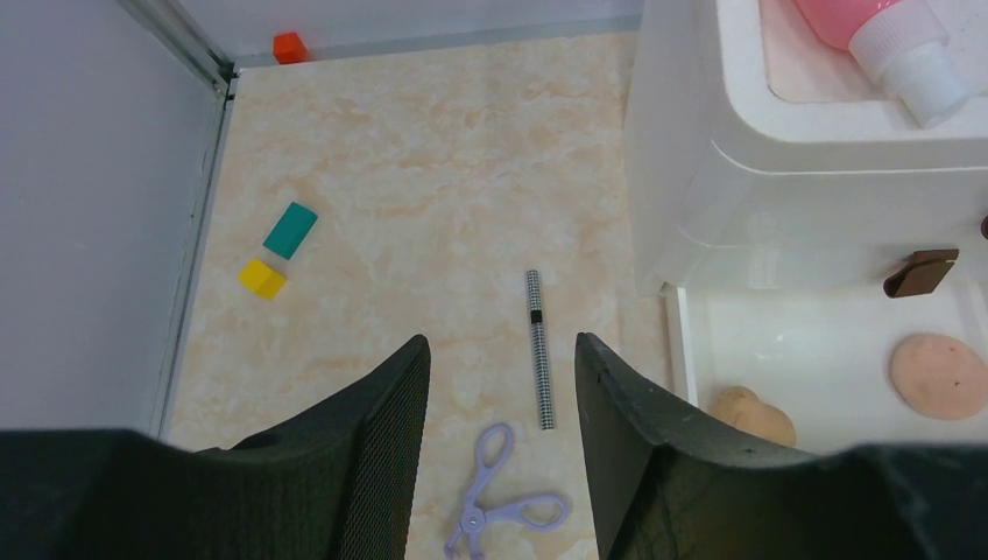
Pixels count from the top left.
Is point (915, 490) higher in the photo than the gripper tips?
No.
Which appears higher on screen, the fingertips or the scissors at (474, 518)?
The fingertips.
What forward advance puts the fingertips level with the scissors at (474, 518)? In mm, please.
22 millimetres.
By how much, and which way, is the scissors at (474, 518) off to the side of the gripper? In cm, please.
2.0 centimetres to the left.
